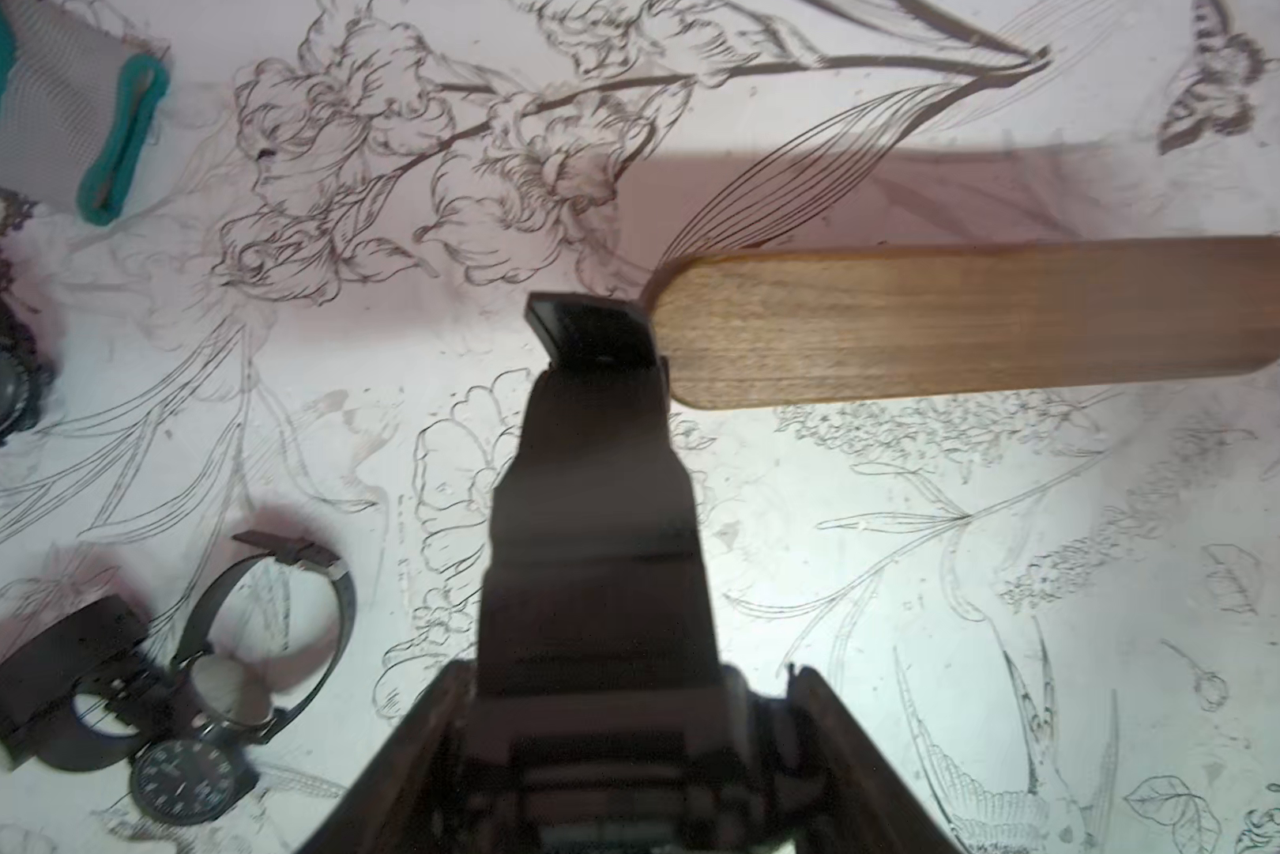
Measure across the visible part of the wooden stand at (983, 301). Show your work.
Actual span: about 4.8 cm
Opposite edges: (980, 246), (989, 390)
Span in pixels = sqrt((989 - 980)^2 + (390 - 246)^2) = 144 px
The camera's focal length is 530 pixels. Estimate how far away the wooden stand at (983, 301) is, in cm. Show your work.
Distance from the camera = focal length * actual span / span in pixels = 530 * 4.8 / 144 = 17.7 cm
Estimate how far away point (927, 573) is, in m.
0.274
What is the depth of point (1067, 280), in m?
0.184
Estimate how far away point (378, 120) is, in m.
0.237
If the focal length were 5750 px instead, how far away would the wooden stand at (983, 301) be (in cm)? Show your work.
Distance from the camera = focal length * actual span / span in pixels = 5750 * 4.8 / 144 = 191.7 cm
